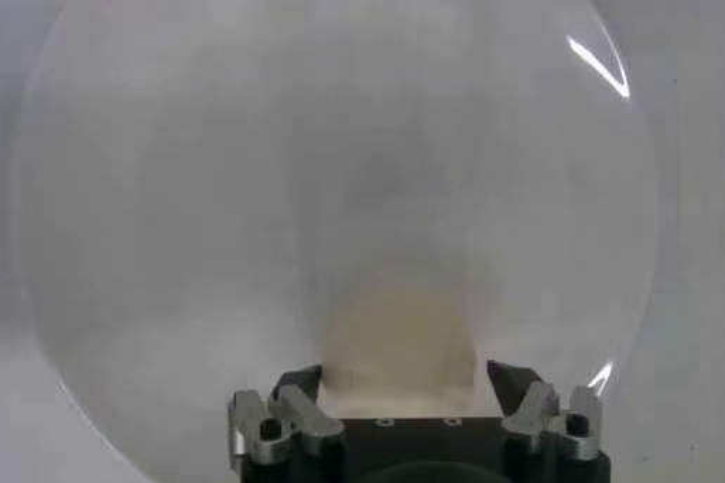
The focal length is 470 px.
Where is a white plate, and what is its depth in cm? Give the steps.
Position in the image: (262, 143)
Opposite edges: (23, 258), (653, 258)
Apparent size = 653 - 23 = 630 px
Actual size ~ 31.1 cm
Distance = focal length * actual size / apparent size = 470 * 31.1 / 630 = 23.2 cm
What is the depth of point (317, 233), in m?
0.227
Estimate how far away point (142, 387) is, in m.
0.206
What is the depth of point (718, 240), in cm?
31.3
